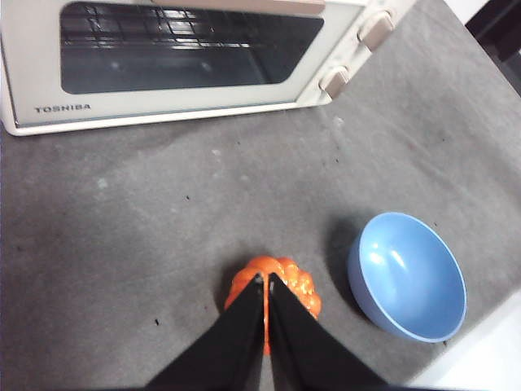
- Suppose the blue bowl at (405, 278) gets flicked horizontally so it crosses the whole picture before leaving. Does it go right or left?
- Left.
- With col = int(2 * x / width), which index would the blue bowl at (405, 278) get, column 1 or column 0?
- Column 1.
